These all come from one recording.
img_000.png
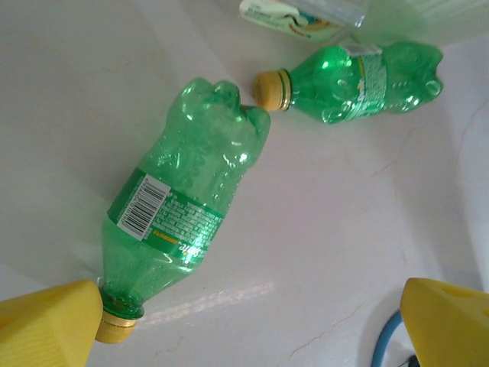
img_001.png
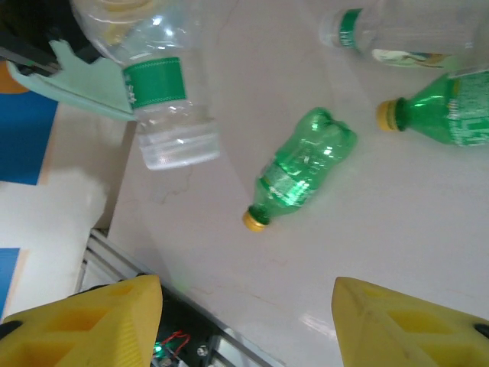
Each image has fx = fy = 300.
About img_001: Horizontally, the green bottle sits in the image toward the right.
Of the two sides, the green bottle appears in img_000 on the left.
